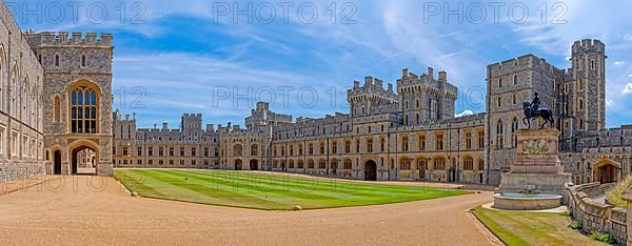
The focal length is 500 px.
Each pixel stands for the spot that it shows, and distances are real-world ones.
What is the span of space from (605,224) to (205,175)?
41688 millimetres

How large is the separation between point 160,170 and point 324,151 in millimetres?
21371

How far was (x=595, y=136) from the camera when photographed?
131 ft

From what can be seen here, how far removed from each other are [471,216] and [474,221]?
66.2 inches

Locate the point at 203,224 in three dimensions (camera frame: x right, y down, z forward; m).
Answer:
(-2.97, 2.69, 13.17)

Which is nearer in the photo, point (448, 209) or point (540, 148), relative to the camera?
point (448, 209)

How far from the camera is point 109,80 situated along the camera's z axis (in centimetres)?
3862

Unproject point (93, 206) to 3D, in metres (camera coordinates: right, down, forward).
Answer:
(-7.48, 2.81, 16.70)

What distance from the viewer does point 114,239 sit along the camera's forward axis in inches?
417

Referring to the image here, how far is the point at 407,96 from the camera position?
58.2m

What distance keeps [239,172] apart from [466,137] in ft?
86.8

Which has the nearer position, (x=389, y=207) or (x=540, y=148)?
(x=389, y=207)

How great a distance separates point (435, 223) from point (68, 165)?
3286 cm

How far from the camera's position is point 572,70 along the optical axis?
43.3m

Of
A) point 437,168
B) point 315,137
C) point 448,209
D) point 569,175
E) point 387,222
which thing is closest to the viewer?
point 387,222

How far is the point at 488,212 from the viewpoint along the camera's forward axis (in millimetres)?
17297

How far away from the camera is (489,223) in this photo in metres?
14.3

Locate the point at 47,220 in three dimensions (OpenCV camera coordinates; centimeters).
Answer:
(-699, 254, 1298)

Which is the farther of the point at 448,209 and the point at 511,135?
the point at 511,135

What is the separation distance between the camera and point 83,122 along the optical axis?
3888cm

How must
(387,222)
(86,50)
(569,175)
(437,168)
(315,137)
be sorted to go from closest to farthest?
1. (387,222)
2. (569,175)
3. (86,50)
4. (437,168)
5. (315,137)

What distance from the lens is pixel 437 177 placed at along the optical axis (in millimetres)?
50250

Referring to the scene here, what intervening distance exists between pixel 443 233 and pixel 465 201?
1217 centimetres
